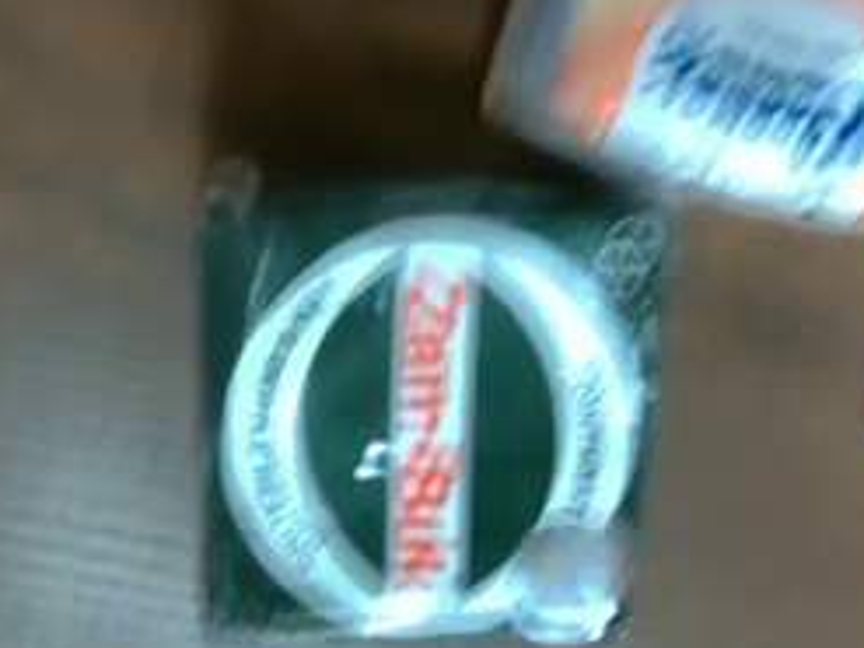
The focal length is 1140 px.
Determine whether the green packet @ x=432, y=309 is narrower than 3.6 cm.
No.

